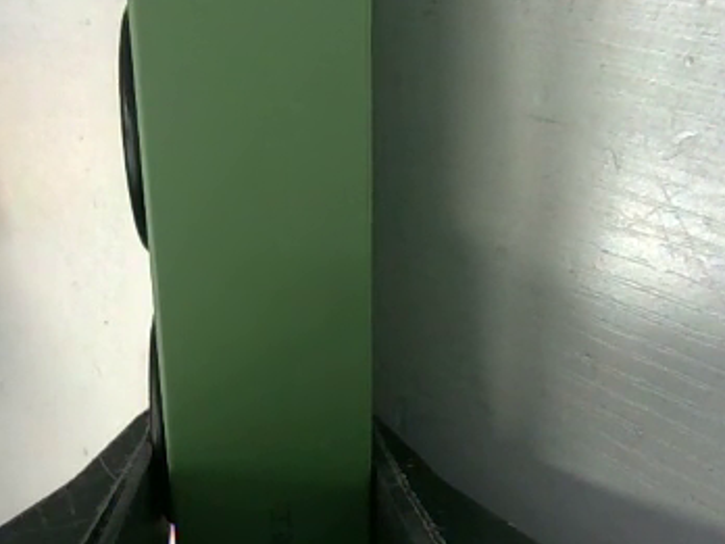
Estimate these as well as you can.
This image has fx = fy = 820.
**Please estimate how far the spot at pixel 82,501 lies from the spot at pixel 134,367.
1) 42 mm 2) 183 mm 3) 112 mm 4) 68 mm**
3)

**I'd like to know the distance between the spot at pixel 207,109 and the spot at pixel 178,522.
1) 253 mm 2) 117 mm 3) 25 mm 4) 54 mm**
4)

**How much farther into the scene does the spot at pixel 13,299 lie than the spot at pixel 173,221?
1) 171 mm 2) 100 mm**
1)

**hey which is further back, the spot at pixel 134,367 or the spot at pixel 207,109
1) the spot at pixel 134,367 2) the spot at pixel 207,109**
1)

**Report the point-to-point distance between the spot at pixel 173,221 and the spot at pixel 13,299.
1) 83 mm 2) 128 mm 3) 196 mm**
3)

